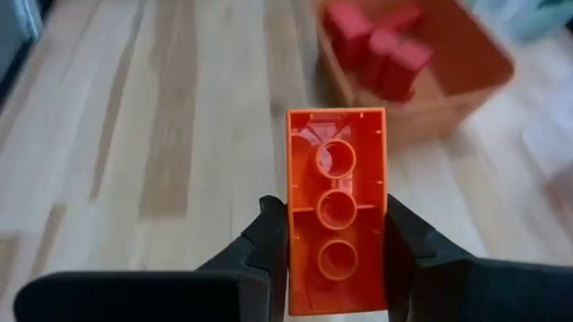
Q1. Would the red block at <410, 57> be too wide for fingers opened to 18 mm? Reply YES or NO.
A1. YES

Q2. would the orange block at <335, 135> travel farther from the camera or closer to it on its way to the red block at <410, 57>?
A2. farther

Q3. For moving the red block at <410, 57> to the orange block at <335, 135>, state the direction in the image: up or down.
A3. down

